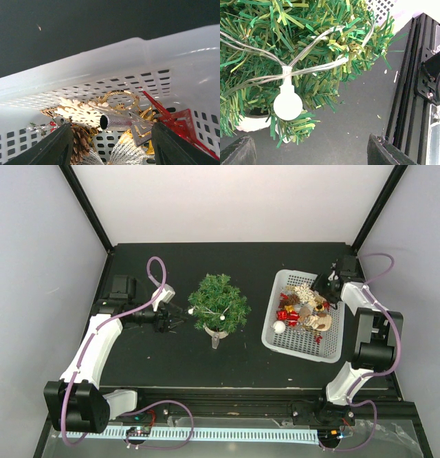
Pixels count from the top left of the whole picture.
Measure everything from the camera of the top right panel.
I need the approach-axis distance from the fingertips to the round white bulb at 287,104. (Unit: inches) 0.8
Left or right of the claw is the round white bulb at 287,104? left
